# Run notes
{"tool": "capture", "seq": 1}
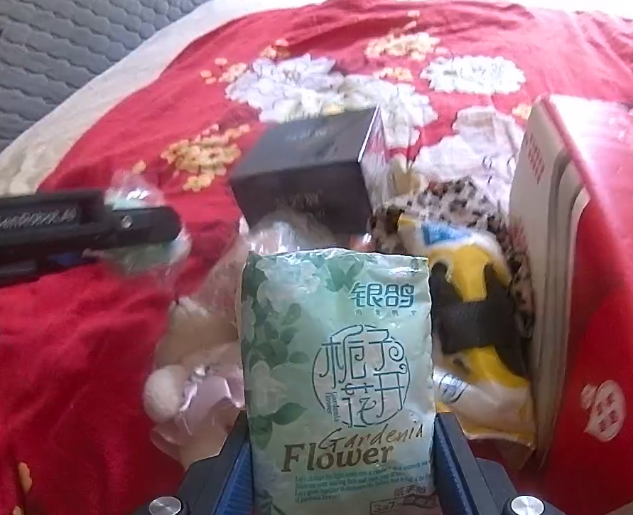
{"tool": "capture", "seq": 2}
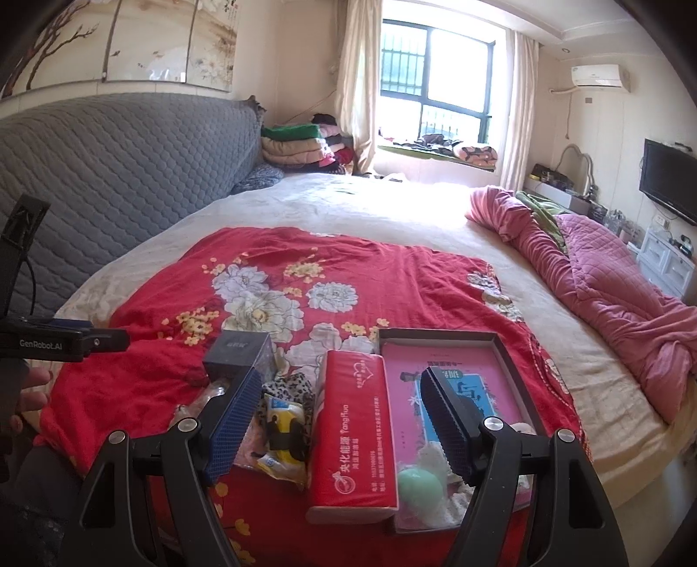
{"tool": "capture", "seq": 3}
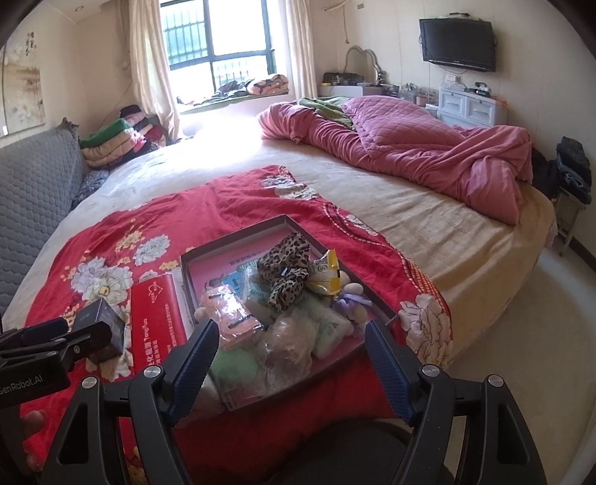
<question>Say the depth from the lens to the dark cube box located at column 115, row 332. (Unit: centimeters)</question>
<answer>29.1 cm</answer>
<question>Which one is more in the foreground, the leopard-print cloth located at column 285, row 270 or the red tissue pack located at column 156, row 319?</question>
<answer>the red tissue pack</answer>
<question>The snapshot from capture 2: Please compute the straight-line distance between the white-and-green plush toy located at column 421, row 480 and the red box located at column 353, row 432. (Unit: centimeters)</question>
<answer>8.5 cm</answer>
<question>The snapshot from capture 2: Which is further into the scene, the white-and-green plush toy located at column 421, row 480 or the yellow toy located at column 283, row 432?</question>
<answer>the yellow toy</answer>
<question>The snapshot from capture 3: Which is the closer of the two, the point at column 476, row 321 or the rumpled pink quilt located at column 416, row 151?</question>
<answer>the point at column 476, row 321</answer>
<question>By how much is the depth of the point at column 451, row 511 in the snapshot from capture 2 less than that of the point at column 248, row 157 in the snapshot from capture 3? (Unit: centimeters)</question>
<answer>77.0 cm</answer>
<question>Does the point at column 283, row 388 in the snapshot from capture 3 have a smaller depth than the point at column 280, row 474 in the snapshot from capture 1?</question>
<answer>no</answer>
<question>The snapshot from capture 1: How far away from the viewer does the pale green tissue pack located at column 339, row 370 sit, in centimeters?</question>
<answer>10.1 cm</answer>
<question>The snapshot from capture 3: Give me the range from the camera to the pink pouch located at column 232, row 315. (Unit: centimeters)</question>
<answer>24.7 cm</answer>
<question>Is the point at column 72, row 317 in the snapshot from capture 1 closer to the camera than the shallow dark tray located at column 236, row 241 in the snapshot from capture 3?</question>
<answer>yes</answer>
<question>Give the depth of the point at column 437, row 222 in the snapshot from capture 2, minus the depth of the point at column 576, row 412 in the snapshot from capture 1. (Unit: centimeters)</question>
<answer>92.7 cm</answer>
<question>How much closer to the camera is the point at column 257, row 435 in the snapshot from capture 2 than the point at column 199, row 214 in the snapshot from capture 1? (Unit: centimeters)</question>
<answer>5.0 cm</answer>
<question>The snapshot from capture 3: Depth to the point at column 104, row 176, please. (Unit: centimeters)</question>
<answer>123.9 cm</answer>
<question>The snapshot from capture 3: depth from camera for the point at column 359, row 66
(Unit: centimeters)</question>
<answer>278.8 cm</answer>
